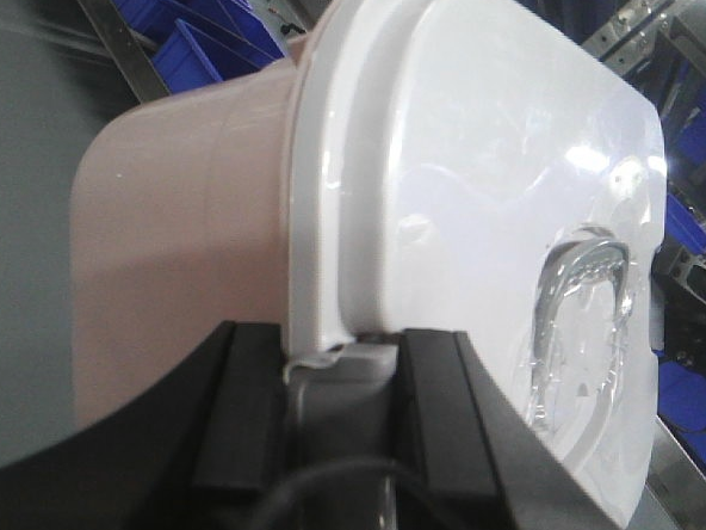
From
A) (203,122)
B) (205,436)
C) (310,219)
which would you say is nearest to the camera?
(205,436)

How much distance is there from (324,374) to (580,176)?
0.424ft

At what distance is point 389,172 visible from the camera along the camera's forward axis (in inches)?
4.54

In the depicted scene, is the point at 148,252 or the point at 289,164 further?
the point at 148,252

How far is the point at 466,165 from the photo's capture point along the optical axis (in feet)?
0.435

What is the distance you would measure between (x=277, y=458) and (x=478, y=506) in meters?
0.029

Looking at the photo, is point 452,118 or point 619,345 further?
point 619,345

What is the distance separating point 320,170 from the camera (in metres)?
0.112

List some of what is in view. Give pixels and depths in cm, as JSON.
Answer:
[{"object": "white bin", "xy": [464, 199], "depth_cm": 13.3}]

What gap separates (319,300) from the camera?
0.110 meters

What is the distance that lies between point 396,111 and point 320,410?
0.059 meters

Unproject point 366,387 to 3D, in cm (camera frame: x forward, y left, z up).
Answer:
(10.2, -0.2, -2.1)

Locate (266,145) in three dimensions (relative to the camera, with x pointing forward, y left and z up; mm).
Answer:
(119, 18, 25)

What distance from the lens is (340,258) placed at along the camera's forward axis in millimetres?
112

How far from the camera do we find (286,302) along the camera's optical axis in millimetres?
111

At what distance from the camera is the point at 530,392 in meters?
0.183

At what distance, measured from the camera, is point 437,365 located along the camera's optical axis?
0.098m
